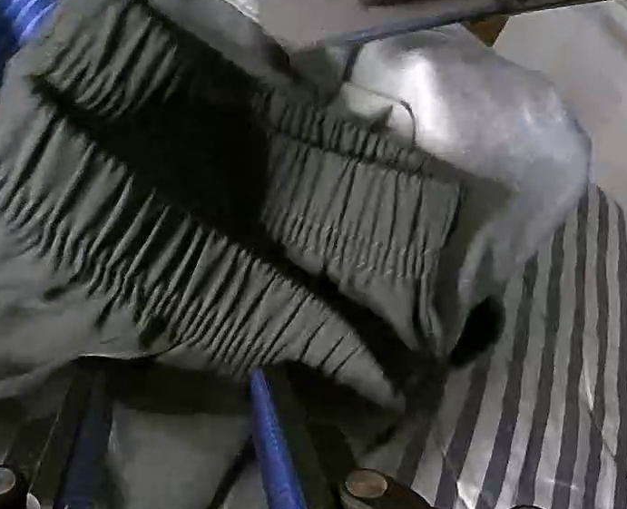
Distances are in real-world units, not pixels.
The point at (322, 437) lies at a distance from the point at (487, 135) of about 132 mm.
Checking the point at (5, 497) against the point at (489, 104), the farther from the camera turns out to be the point at (489, 104).
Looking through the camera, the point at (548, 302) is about 327 mm away.
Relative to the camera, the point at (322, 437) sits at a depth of 94 mm.
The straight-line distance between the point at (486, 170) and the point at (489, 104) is 23 mm.
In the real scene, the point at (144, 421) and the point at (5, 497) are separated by 95 mm, point to point.
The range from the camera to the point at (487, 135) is 187 mm.
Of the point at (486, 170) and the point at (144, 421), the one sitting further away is the point at (486, 170).
